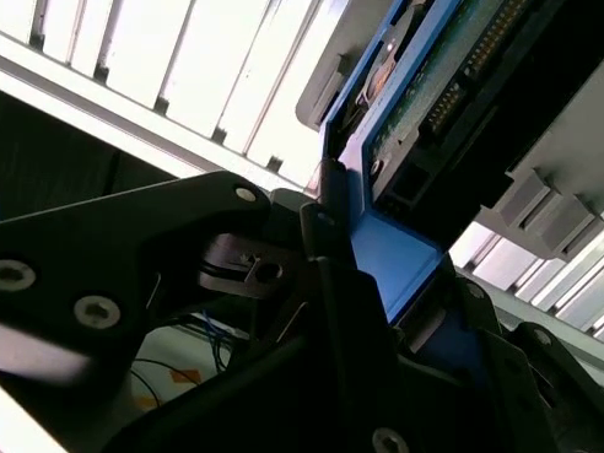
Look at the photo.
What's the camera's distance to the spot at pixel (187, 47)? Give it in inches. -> Roughly 11.8 in.
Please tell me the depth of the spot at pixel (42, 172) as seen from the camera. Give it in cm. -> Roughly 133.1 cm.
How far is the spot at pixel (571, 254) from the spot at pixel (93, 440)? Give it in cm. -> Roughly 30.9 cm.
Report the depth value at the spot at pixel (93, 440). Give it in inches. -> Roughly 2.7 in.
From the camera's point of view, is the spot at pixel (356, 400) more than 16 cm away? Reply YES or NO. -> NO.
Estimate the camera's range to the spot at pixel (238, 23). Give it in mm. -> Roughly 289 mm.
